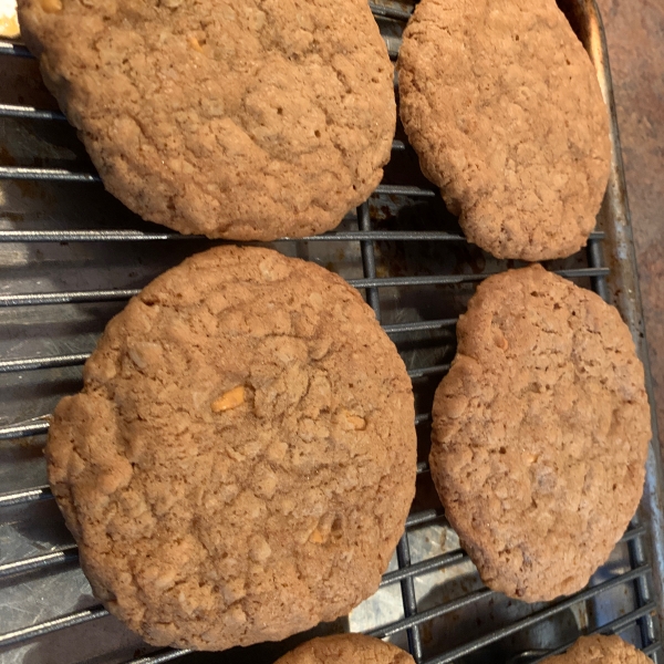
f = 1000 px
[INFO] width (the cookie at (236, 452)) (centimeters): 8.5
[INFO] camera depth of the cookie at (236, 452) (centimeters): 21.1
